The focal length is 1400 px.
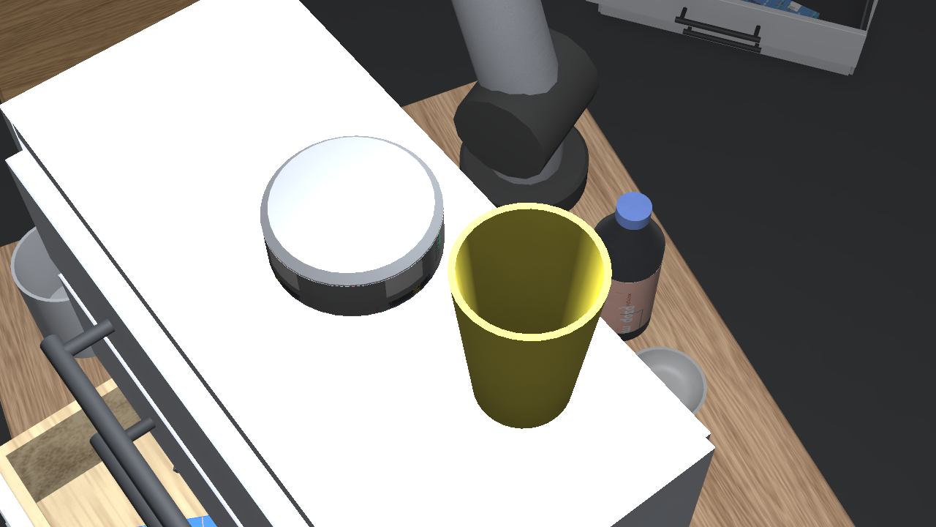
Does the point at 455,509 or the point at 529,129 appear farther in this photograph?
the point at 529,129

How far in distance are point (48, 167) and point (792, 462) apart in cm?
75.5

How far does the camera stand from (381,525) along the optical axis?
593 millimetres

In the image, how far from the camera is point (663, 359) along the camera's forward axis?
1.269m

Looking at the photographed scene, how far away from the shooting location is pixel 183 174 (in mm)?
695

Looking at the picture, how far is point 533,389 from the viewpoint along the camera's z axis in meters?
0.577

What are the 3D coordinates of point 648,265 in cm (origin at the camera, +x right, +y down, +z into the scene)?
(15.4, 0.2, 119.2)

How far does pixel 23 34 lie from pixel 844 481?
4.791 feet

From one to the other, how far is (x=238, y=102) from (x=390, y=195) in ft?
0.406

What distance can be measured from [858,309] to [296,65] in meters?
1.837

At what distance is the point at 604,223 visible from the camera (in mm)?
1200

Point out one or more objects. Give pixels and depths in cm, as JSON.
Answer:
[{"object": "cup", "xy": [527, 294], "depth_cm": 61.1}]

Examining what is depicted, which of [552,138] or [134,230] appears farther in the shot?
[552,138]

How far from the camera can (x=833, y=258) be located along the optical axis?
96.59 inches

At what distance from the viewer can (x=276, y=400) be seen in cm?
62.6

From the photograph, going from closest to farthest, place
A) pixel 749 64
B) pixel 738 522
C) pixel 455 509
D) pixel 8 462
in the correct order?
pixel 455 509 → pixel 8 462 → pixel 738 522 → pixel 749 64

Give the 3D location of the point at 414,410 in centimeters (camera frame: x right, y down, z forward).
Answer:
(-2.4, 6.6, 62.3)

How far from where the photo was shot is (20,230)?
2492 millimetres
